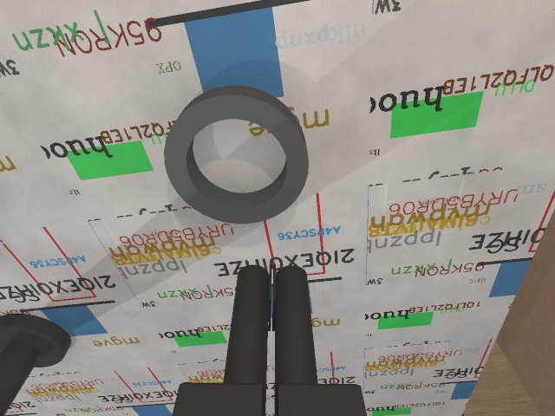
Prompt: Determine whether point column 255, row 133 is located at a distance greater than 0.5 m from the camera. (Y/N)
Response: N

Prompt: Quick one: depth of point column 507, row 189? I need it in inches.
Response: 11.1 in

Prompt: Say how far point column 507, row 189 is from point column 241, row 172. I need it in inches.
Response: 9.3 in

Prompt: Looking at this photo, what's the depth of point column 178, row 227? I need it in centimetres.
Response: 30.4 cm

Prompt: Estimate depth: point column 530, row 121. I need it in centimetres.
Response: 24.5 cm

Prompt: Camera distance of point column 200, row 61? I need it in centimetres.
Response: 21.9 cm

